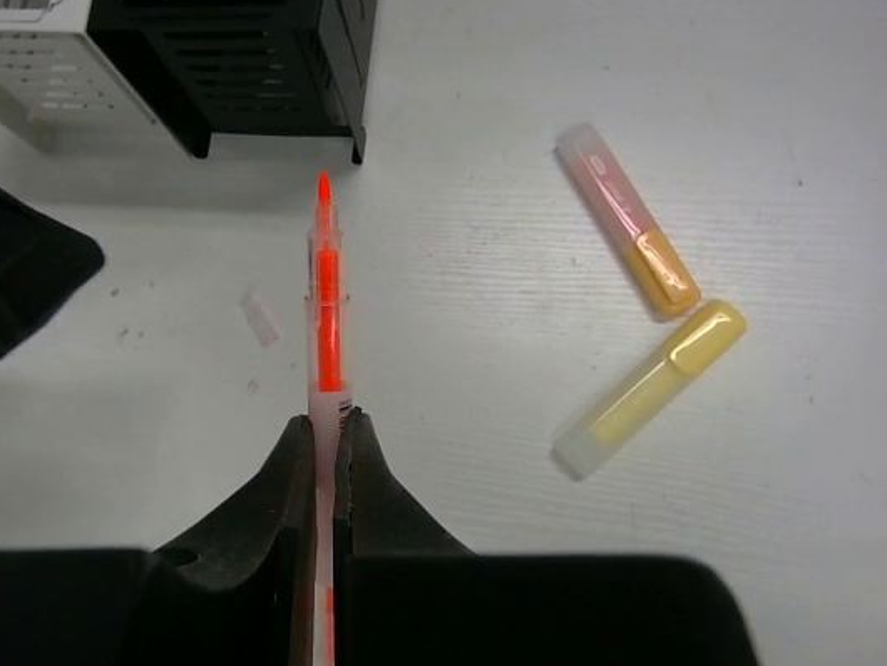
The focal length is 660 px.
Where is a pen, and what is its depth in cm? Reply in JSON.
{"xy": [327, 293], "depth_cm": 13.9}
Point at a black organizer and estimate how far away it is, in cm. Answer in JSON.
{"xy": [238, 34], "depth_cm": 29.5}
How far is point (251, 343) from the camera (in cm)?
38.9
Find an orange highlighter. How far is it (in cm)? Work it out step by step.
Position in the image: (613, 198)
Edge pixels: (571, 130), (684, 311)
Apparent size = sqrt((684 - 571)^2 + (311 - 130)^2) = 213 px
Actual size ≈ 12.1 cm
Depth = focal length * actual size / apparent size = 660 * 12.1 / 213 = 37.5 cm
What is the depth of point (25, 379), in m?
0.406
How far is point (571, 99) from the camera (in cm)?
38.7
